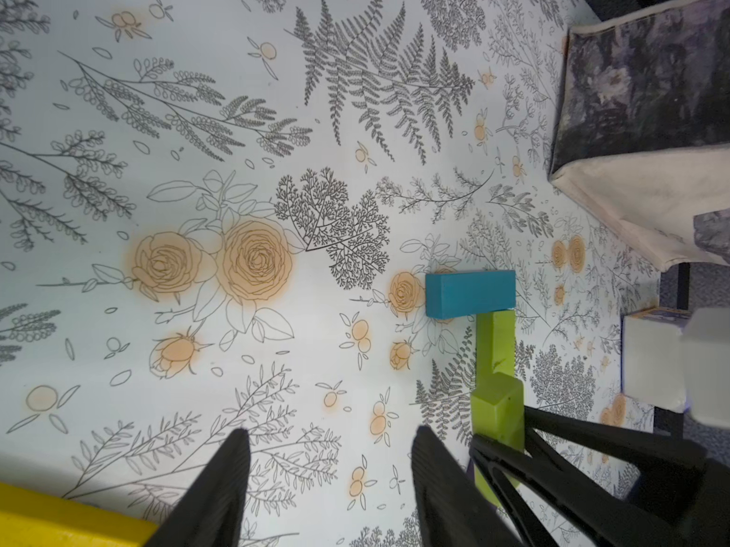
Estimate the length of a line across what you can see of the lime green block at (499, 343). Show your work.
Physical size ~ 3.3 cm
Edge pixels: (476, 343), (515, 343)
Apparent size = 515 - 476 = 39 px
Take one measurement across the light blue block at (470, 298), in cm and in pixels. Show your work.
Physical size ~ 2.9 cm
Edge pixels: (469, 272), (471, 314)
Apparent size = sqrt((471 - 469)**2 + (314 - 272)**2) = 42 px
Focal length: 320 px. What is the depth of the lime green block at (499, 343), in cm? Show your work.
Distance from the camera = focal length * physical size / apparent size = 320 * 3.3 / 39 = 27.1 cm
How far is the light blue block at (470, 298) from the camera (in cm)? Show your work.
Distance from the camera = focal length * physical size / apparent size = 320 * 2.9 / 42 = 22.1 cm
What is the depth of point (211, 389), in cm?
15.3
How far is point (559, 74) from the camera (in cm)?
32.4
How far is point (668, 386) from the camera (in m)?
0.368
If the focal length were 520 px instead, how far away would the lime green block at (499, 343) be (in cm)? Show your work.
Distance from the camera = focal length * physical size / apparent size = 520 * 3.3 / 39 = 44.0 cm
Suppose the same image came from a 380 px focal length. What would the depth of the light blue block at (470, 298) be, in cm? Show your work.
Distance from the camera = focal length * physical size / apparent size = 380 * 2.9 / 42 = 26.2 cm
